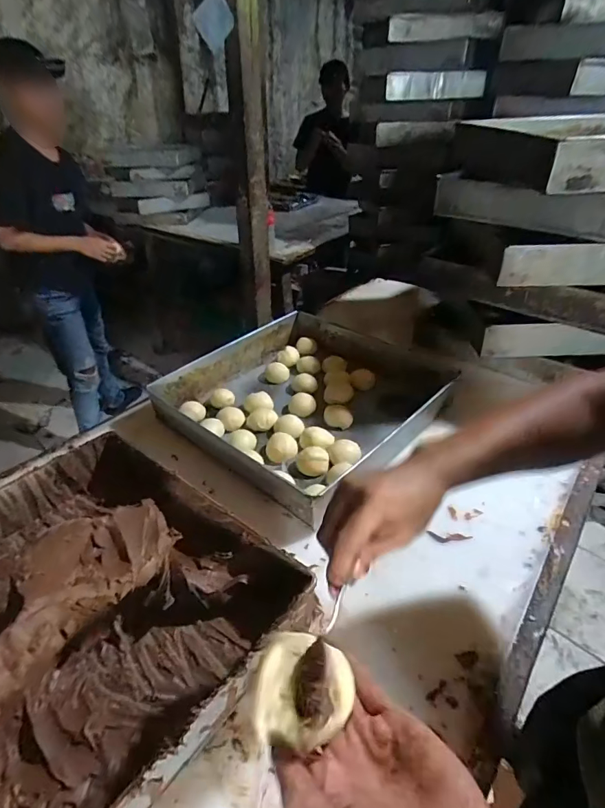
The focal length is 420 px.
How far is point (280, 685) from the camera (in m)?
0.240
